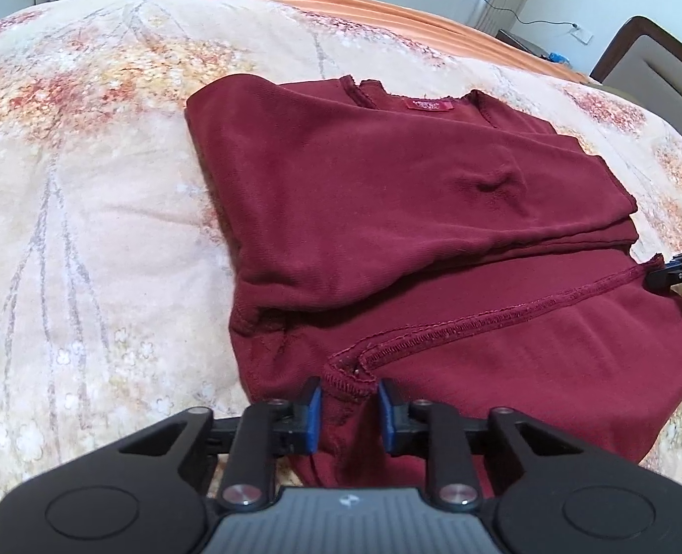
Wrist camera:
The distance of the stitched hem near [485, 324] from point [164, 189] is about 19.7 centimeters.
From the lens, point [83, 210] is about 16.3 centimeters away.
Measured in 3D, the distance from the floral bedspread near [73, 232] to the maroon shirt near [396, 212] is 18.5 centimeters.
